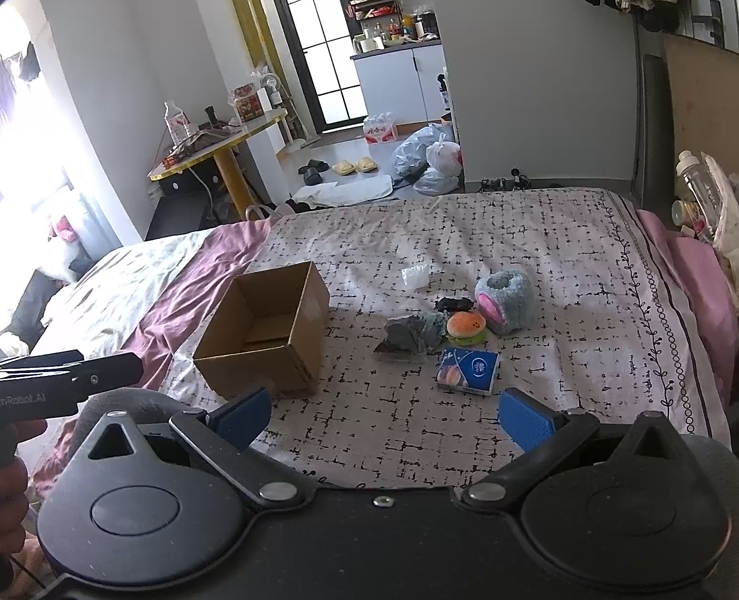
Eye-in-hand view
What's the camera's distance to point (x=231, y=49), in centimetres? Roughly 150.9 centimetres.
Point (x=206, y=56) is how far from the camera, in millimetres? Around 1388 millimetres.
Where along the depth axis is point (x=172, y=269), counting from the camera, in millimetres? About 935 millimetres.
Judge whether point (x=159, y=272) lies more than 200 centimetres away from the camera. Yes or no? No
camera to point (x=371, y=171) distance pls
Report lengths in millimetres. Around 2204 millimetres.
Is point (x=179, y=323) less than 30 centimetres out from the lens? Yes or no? No
